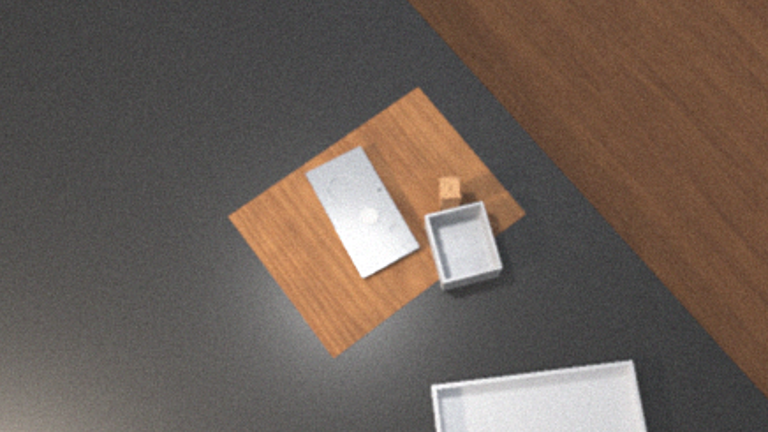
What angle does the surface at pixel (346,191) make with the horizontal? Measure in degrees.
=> 2 deg
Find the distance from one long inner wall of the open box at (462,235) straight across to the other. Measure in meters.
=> 0.09 meters
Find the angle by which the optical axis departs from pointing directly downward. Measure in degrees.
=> 20 deg
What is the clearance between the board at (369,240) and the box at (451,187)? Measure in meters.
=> 0.06 meters
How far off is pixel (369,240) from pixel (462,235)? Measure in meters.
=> 0.15 meters
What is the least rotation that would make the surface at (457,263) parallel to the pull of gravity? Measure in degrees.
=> 90 deg
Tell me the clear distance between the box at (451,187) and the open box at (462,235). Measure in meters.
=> 0.01 meters
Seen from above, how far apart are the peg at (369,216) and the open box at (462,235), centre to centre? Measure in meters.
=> 0.16 meters
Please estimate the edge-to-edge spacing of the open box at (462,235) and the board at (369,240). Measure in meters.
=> 0.02 meters
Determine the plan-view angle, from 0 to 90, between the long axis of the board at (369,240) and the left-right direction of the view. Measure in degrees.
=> 62 deg
